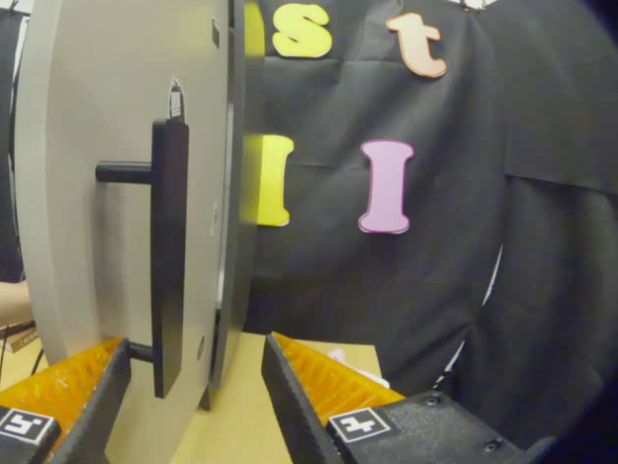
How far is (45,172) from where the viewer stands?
0.07 m

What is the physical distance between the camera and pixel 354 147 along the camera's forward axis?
785mm

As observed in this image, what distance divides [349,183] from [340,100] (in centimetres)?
24.8

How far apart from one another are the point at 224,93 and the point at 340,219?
51.1 centimetres

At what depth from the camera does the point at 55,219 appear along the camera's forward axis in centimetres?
8.1

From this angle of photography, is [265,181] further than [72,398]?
Yes

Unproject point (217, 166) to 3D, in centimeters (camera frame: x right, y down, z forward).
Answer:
(-10.1, -8.4, 33.8)

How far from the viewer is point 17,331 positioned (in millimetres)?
492

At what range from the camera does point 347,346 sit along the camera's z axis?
73.2cm

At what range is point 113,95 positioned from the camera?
0.353 feet

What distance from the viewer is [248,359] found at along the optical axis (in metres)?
0.67

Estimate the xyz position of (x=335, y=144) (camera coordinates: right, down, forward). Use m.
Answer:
(0.080, -0.247, 0.788)

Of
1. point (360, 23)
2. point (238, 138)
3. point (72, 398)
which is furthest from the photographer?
point (360, 23)

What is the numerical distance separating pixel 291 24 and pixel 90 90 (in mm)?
905

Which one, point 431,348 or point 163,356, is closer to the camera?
point 163,356

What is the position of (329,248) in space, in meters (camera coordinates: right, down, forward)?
(0.055, 0.048, 0.817)

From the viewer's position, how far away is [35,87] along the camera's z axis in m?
0.06

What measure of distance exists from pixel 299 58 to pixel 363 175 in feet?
1.31

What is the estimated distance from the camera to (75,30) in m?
0.07

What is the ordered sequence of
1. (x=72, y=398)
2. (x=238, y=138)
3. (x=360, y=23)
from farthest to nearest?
(x=360, y=23) → (x=238, y=138) → (x=72, y=398)

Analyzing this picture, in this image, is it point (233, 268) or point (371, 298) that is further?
point (371, 298)

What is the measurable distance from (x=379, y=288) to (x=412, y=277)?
0.322 ft

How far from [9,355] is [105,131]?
768 mm
